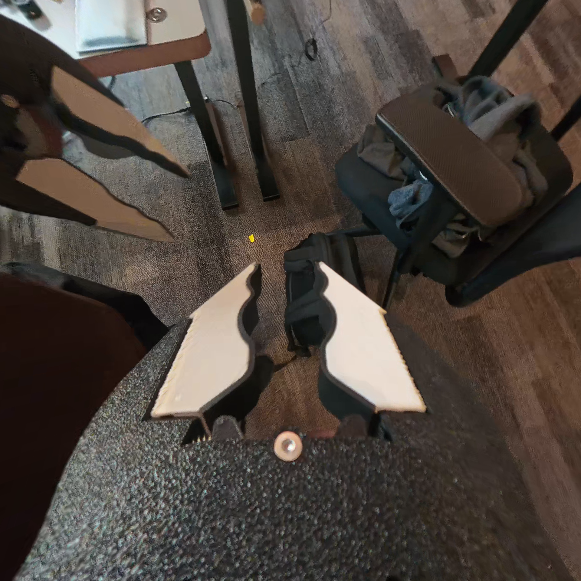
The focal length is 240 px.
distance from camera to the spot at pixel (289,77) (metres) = 1.237
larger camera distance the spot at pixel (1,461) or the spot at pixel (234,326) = spot at pixel (1,461)
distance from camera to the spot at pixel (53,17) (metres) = 0.412
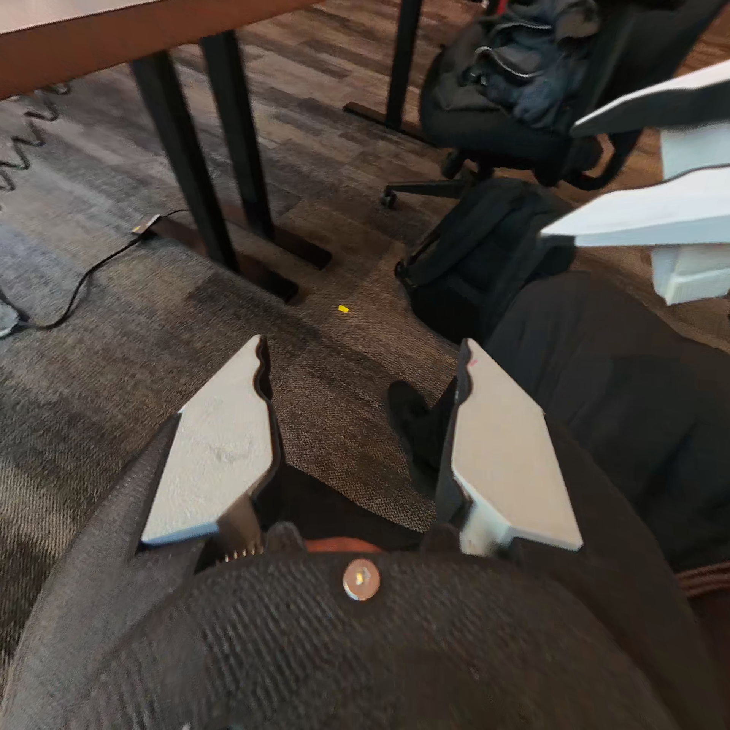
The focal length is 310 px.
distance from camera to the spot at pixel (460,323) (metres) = 0.875
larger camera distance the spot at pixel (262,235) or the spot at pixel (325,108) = spot at pixel (325,108)
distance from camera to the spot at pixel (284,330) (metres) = 0.930
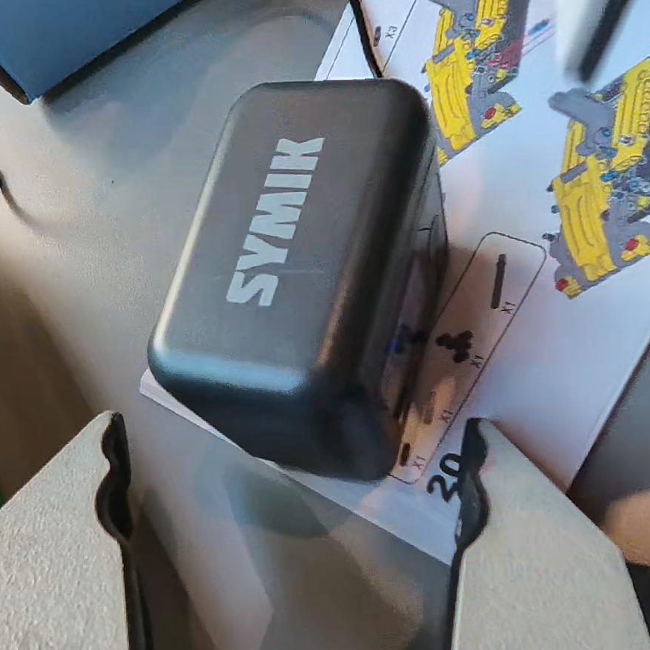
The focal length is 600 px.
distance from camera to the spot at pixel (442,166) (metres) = 0.194
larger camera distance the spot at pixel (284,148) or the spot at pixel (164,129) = spot at pixel (164,129)
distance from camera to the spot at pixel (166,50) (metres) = 0.267
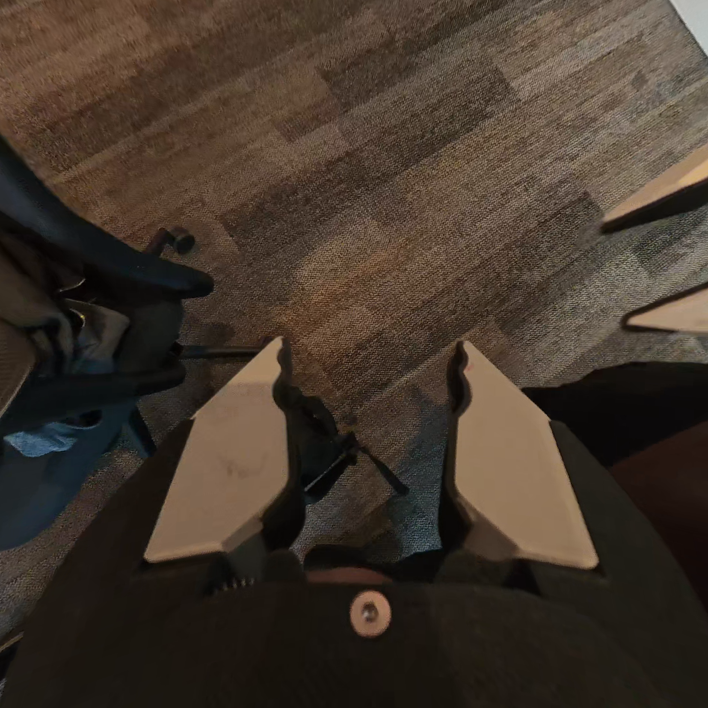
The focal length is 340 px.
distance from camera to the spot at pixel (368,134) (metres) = 1.084
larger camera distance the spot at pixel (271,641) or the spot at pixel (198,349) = spot at pixel (198,349)
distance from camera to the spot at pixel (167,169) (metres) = 1.050
